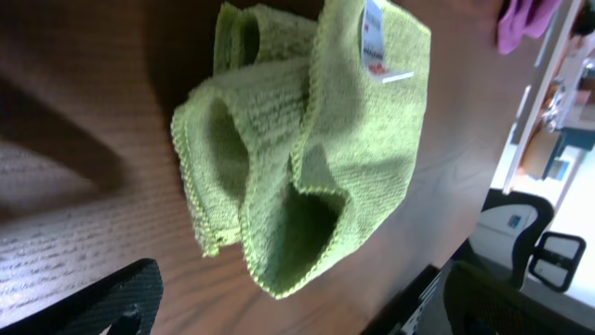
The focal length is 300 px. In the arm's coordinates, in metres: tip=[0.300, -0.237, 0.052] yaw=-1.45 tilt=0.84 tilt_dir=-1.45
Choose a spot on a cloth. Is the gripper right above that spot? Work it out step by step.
Cloth: at (316, 140)
Where the gripper would land: (264, 252)
Gap right in the image ~ 0.024 m
Gap up in the image ~ 0.035 m
Image right, in the arm's axes = (cos(yaw), sin(yaw)) = (cos(-1.45), sin(-1.45)) = (0.121, -0.993)
Image up, in the arm's axes = (-sin(yaw), cos(yaw)) = (0.993, 0.121)
Move = gap right * image right + gap up * image up = 0.024 * (0.121, -0.993) + 0.035 * (0.993, 0.121) = (0.038, -0.020) m
Target = tip + move = (0.300, -0.237) + (0.038, -0.020) = (0.338, -0.257) m
Length of the move = sqrt(0.038**2 + (-0.020)**2) = 0.043 m
Lined up (within 0.02 m)? 0.043 >= 0.02, so no
